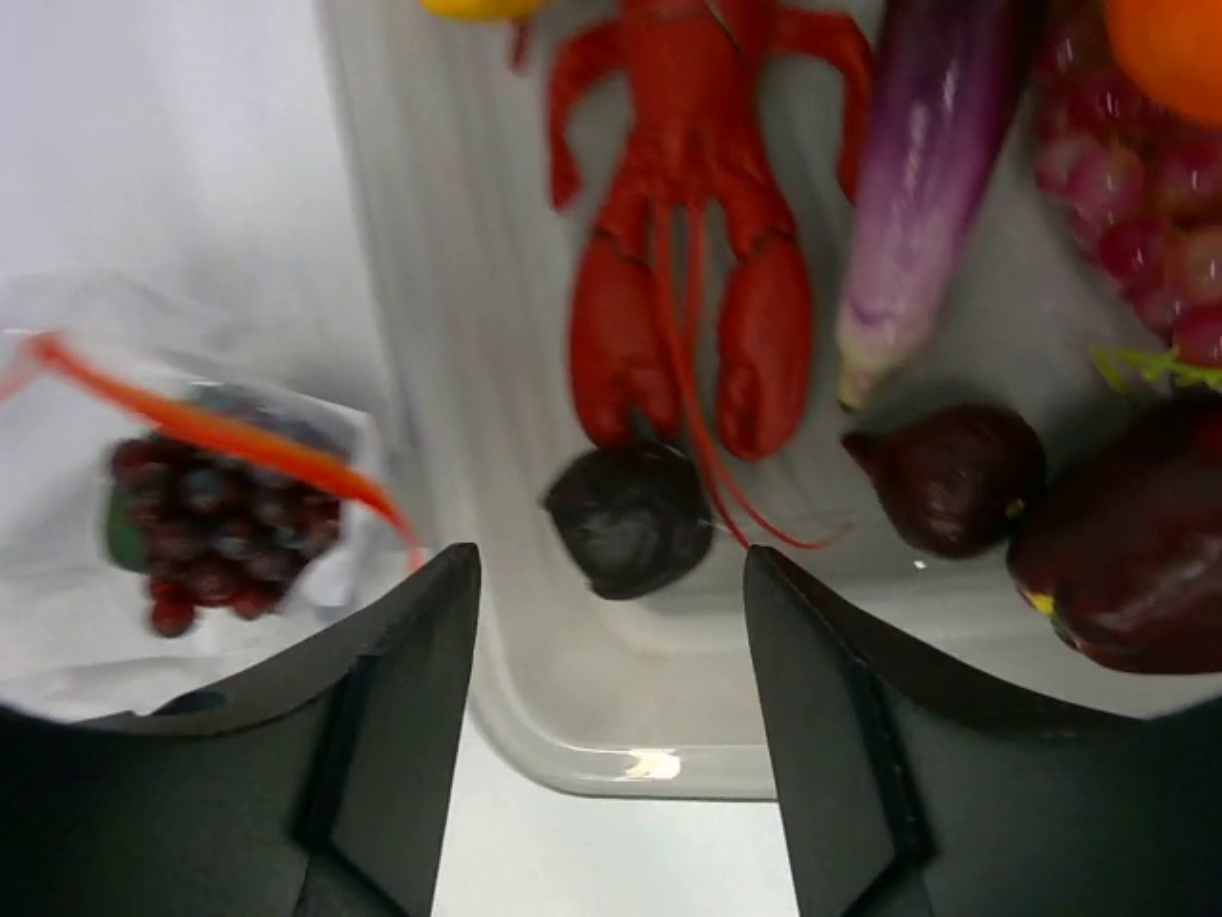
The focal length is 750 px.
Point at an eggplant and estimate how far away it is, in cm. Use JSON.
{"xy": [1117, 554], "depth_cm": 20.1}
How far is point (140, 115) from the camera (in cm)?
36.4
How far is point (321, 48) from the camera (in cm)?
32.8
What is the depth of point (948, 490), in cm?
23.2
